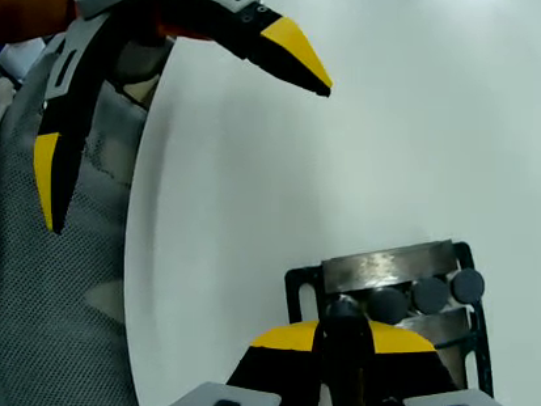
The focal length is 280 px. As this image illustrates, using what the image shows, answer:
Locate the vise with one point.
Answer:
(304, 282)

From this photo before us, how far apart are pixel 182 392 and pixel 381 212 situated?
0.726 feet

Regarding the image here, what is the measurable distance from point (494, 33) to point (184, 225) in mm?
456

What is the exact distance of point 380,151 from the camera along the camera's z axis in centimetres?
21.6

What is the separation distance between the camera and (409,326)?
127mm

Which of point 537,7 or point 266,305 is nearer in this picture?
point 266,305

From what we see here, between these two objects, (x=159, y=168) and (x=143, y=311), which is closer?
(x=143, y=311)

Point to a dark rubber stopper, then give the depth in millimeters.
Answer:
(343, 313), 119 millimeters

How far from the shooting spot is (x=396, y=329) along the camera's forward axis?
0.304 ft

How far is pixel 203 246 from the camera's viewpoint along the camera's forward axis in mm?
224

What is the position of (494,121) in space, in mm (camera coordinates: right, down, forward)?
(214, -80, 198)

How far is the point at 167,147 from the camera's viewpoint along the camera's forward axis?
274 millimetres

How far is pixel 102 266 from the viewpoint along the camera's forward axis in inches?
9.60

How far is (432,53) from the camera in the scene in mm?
244

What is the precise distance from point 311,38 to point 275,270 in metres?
0.26

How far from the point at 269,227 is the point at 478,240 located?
6.53 inches

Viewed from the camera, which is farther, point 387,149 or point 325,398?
point 387,149

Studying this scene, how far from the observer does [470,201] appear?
181 mm

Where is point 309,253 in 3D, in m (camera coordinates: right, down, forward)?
(0.028, 0.037, 0.202)
